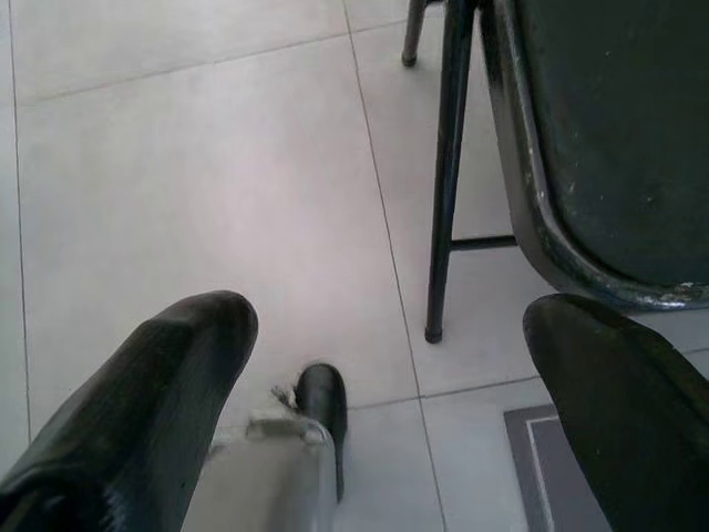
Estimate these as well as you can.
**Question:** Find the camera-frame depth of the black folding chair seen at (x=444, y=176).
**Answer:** 41.1 cm.

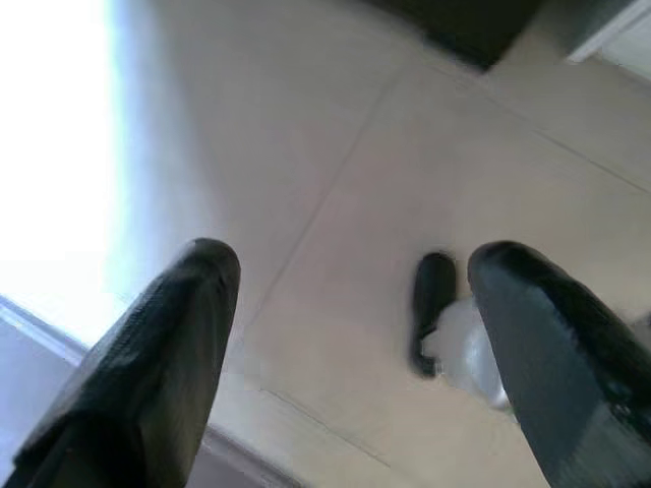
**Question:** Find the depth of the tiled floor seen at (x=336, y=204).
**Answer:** 65.4 cm.

